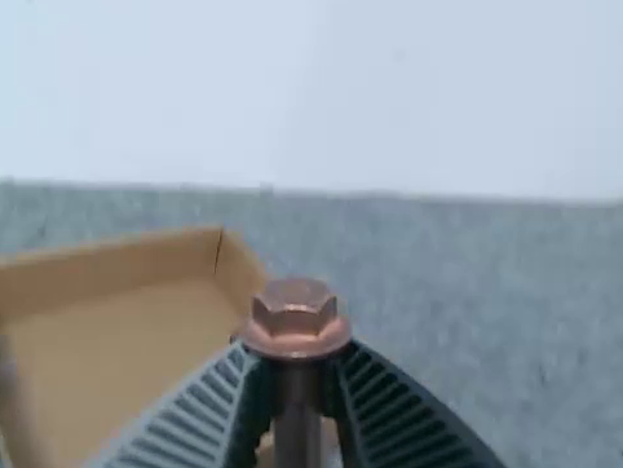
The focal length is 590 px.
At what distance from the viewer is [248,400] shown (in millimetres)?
101

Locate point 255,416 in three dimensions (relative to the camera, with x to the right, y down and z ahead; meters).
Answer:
(-0.010, 0.032, 0.103)

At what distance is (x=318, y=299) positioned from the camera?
113 millimetres

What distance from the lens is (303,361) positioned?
10.9 centimetres

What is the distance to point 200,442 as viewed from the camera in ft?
0.286

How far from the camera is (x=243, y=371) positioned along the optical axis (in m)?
0.105

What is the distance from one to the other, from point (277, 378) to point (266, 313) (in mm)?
13

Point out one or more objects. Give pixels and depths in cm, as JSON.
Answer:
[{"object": "copper-brown bolt", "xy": [297, 317], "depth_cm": 11.1}]

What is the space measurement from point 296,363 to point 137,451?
3.4 cm

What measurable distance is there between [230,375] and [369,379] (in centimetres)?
2.5

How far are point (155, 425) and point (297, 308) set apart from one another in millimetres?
33

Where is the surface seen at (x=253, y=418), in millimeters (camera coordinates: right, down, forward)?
(-10, 32, 103)

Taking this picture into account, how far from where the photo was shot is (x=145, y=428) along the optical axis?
0.300 ft

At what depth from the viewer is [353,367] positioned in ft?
0.354

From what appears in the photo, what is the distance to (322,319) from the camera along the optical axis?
112 mm
